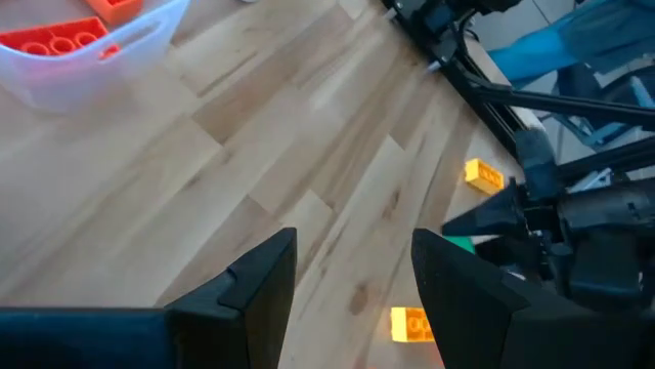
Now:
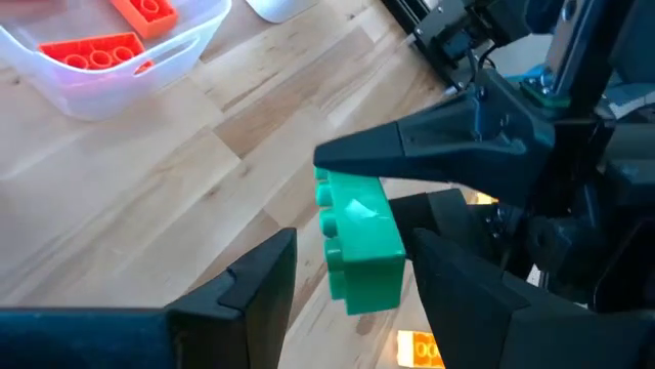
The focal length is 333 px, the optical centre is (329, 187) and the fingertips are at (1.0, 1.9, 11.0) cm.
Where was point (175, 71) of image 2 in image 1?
[144, 56]
